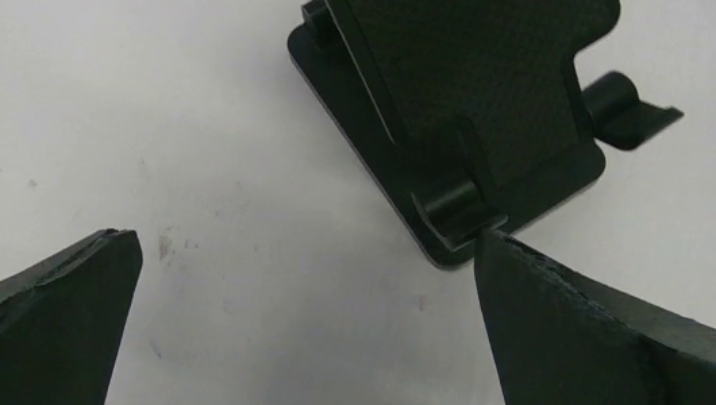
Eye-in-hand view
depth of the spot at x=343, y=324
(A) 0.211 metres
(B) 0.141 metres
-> (A) 0.211 metres
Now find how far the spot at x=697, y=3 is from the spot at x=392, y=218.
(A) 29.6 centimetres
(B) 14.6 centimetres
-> (B) 14.6 centimetres
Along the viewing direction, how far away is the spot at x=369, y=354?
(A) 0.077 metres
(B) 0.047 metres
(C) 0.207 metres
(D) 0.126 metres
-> (C) 0.207 metres
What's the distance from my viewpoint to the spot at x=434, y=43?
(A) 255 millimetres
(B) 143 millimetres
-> (B) 143 millimetres
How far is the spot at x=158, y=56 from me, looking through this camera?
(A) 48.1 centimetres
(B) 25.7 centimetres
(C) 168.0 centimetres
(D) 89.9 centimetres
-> (B) 25.7 centimetres
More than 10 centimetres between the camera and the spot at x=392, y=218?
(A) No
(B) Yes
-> (B) Yes
